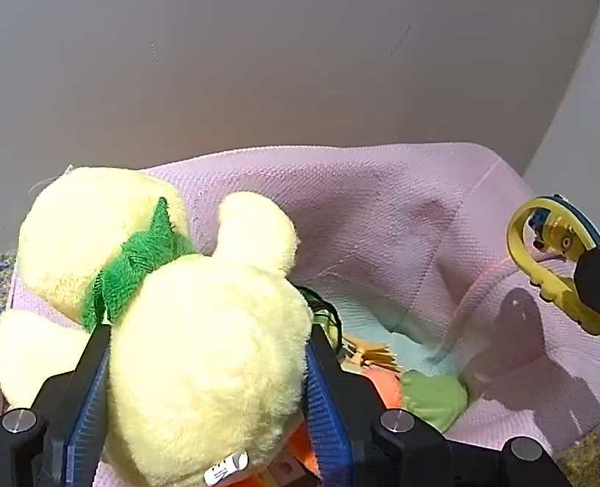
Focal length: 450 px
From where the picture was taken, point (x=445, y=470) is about 67 mm away.
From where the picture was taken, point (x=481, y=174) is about 265 mm away.
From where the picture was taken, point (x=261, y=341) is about 94 mm away.
